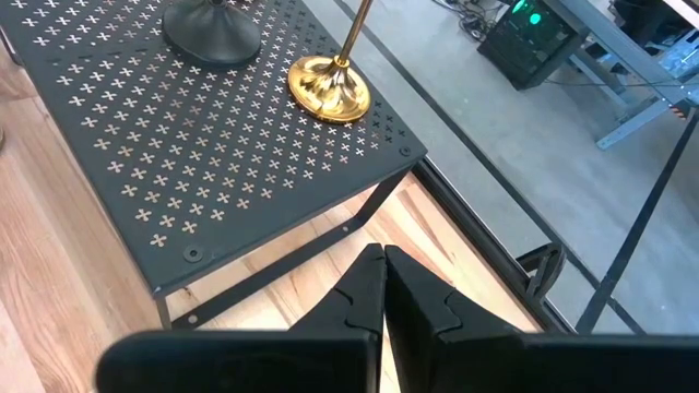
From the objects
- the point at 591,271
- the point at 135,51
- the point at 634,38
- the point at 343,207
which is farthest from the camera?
the point at 591,271

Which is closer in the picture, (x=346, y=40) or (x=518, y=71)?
(x=346, y=40)

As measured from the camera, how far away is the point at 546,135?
2.37 metres

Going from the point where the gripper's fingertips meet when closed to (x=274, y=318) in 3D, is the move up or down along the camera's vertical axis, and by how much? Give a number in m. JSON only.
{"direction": "down", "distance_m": 0.083}

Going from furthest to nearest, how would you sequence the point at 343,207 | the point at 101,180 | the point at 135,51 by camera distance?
the point at 343,207
the point at 135,51
the point at 101,180

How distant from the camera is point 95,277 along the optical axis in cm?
26.8

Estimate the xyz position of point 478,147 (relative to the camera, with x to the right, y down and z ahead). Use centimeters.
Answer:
(73.5, -29.5, 200.6)

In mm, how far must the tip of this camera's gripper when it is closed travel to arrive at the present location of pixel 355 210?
285

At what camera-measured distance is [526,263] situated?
1.453ft

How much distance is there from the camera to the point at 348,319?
0.06m

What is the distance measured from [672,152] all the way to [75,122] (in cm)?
401.2

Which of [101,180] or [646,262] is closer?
[101,180]

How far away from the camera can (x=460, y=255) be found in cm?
42.4

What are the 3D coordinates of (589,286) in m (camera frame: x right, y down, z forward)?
(1.199, 0.432, 1.756)

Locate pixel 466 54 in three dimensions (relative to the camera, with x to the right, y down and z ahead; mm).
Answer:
(847, -1051, 2539)

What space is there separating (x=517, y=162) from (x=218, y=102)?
2149 millimetres

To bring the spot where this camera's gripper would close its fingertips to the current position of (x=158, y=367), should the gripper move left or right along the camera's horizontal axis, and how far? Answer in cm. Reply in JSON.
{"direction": "left", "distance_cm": 3.0}

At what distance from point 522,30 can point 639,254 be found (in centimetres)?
168.4

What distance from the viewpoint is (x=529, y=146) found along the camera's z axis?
87.33 inches

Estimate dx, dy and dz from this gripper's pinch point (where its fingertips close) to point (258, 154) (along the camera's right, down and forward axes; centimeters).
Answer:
(-6.6, -4.6, 10.7)

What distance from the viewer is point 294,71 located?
25.6 cm

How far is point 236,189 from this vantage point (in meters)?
0.20

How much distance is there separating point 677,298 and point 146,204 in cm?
274.7

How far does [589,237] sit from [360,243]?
2.09 meters

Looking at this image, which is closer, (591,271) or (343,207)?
(343,207)

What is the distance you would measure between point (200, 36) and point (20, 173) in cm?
19.6

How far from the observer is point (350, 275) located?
8.1 centimetres
